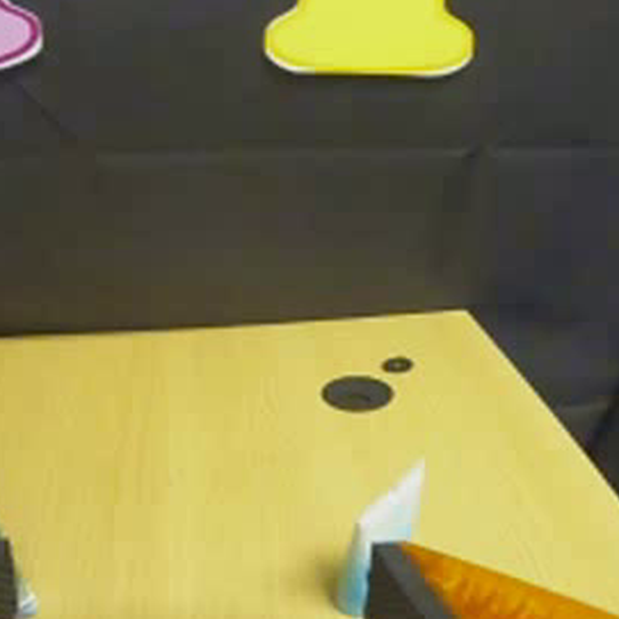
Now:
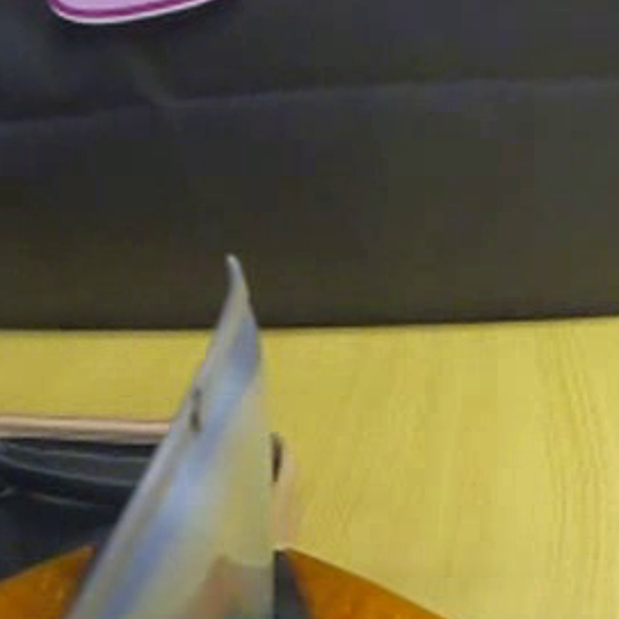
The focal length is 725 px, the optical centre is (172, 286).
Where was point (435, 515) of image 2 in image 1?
out of view
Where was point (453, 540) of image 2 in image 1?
out of view
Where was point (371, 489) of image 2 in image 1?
out of view
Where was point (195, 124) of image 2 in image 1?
out of view
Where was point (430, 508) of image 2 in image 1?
out of view
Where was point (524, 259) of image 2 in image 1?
out of view
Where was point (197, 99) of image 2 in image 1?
out of view
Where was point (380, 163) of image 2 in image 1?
out of view
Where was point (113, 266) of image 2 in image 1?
out of view
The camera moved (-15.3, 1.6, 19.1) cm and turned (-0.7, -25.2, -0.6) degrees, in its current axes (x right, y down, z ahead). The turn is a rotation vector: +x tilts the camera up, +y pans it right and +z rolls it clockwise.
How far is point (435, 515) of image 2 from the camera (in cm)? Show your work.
Same point in image 1: out of view, so can't triangulate
Estimated depth ≈ 33.5 cm
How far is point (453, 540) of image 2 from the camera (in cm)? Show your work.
Same point in image 1: out of view, so can't triangulate
Estimated depth ≈ 31.3 cm
